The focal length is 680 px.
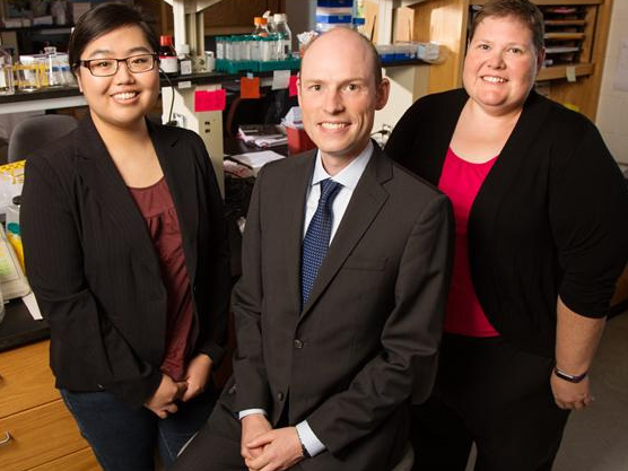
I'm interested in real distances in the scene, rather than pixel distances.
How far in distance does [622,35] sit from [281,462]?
293 cm

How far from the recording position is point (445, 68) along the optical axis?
282 centimetres

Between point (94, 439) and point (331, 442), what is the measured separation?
2.11 ft

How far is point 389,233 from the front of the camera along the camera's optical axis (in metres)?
1.34

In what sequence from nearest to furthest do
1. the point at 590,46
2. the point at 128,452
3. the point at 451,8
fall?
the point at 128,452, the point at 451,8, the point at 590,46

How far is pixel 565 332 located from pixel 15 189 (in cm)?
184

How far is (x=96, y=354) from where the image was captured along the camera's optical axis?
1524 millimetres

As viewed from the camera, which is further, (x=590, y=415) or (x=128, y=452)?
(x=590, y=415)

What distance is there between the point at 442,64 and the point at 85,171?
1.78m

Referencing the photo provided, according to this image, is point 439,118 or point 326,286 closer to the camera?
point 326,286

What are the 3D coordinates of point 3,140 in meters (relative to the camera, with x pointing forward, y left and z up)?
(4.67, 2.13, 0.65)

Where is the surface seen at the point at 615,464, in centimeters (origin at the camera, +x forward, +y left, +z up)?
(256, -114, -87)

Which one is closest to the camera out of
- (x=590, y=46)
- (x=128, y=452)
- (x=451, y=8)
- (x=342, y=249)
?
(x=342, y=249)

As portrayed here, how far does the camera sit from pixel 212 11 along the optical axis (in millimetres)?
5201

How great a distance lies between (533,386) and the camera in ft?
5.42

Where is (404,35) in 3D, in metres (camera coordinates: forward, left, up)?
(2.93, -0.39, 0.86)

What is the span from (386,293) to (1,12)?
4.41 metres

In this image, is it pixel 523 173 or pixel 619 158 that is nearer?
pixel 523 173

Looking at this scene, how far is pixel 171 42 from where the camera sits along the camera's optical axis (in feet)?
7.03

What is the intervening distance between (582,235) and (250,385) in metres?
0.81

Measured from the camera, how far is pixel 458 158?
1625 millimetres

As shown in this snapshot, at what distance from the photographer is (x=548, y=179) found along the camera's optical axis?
4.94ft

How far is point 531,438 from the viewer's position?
1673 mm
